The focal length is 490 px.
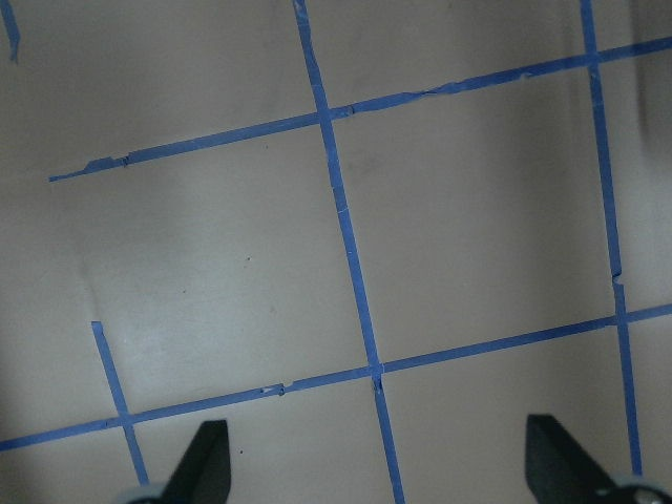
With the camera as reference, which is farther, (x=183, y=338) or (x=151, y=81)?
(x=183, y=338)

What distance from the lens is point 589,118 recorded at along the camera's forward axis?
429 millimetres

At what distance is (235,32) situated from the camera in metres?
0.412

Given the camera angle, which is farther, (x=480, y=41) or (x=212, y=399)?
(x=212, y=399)

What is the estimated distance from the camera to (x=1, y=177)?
1.408ft

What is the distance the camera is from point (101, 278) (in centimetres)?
44.6

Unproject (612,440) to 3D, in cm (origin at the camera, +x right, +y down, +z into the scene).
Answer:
(27.3, 18.7, 48.3)

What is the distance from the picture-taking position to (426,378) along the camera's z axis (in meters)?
0.468

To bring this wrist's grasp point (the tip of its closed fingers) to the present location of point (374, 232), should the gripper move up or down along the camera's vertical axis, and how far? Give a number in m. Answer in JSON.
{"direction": "up", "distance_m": 0.075}

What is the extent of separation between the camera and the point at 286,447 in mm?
478

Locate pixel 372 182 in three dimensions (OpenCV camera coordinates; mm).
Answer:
(30, -62, 436)

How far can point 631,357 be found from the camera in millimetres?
468

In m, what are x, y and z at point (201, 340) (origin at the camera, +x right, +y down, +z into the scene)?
(-0.128, 0.083, 0.458)

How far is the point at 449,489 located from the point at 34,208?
0.476 meters

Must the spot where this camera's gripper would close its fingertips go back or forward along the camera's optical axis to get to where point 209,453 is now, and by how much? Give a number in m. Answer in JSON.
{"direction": "back", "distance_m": 0.035}

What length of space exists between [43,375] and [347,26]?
42.3 centimetres

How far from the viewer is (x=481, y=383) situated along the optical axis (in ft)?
1.543

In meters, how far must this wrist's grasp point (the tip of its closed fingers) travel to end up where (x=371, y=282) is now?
0.294

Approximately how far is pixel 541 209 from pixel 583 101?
0.100m

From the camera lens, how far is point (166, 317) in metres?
0.454

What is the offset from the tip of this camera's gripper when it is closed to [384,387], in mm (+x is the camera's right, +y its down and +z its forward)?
(33, 73, 309)

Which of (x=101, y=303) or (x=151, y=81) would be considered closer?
(x=151, y=81)

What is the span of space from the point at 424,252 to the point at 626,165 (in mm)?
196

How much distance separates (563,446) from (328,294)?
13.24 inches

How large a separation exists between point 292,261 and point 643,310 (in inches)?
13.14
